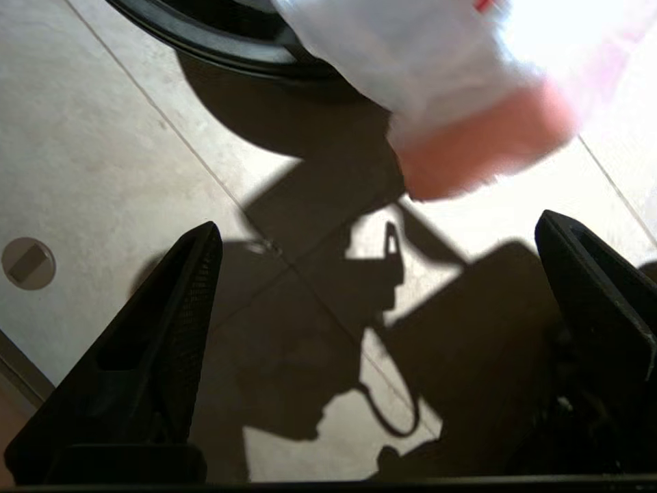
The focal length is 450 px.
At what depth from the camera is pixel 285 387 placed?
48.8 centimetres

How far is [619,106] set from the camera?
0.41 meters

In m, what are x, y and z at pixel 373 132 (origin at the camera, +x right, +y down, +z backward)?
(0.043, -0.110, -0.430)

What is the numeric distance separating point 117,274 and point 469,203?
0.38 metres

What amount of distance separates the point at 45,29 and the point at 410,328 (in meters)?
0.47

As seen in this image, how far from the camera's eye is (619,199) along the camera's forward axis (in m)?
0.43

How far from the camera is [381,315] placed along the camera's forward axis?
46.6 cm

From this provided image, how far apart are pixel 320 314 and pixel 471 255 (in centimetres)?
16.8

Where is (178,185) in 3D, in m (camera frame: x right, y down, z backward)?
(-0.154, -0.063, -0.461)

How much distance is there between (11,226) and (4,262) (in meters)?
0.04

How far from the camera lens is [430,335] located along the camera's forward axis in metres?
0.47

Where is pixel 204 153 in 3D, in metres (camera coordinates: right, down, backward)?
(-0.125, -0.094, -0.454)

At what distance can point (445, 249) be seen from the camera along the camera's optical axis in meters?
0.45

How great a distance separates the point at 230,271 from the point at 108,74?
0.23 metres

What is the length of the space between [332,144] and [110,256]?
10.41 inches

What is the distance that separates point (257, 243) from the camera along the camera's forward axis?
46.2 cm

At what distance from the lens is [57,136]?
18.00 inches

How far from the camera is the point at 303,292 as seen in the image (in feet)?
1.53
